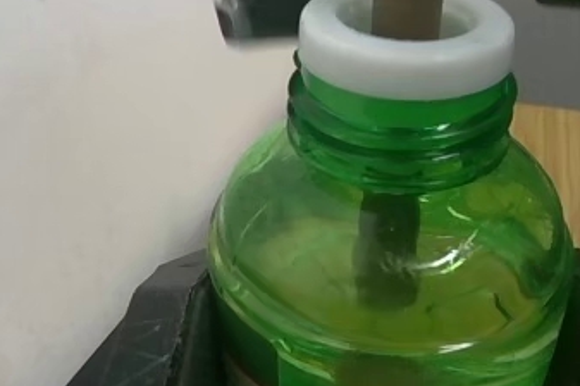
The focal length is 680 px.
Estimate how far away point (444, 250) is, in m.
0.070
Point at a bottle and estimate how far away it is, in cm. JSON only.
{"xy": [393, 252], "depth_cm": 7.0}
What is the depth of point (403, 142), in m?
0.065
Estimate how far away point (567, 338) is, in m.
0.080
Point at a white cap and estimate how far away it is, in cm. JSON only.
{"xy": [362, 62], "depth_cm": 6.2}
